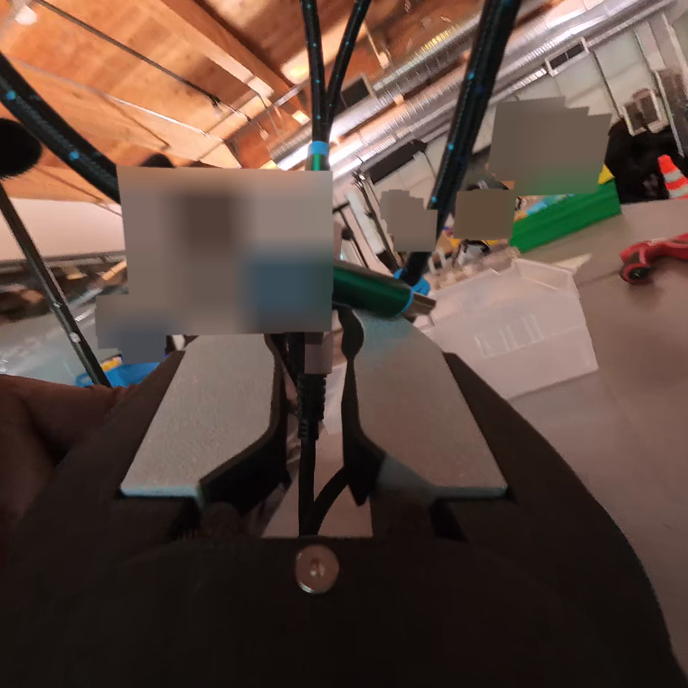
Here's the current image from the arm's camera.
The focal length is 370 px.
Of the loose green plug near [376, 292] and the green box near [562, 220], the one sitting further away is the green box.
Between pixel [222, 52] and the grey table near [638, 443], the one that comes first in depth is the grey table near [638, 443].
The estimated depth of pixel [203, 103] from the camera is 3.983 m.
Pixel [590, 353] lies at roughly 0.379 m from the camera.
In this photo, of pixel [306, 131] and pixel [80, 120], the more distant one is pixel [306, 131].
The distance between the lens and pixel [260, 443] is 0.072 m.
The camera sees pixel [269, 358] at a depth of 0.092 m.
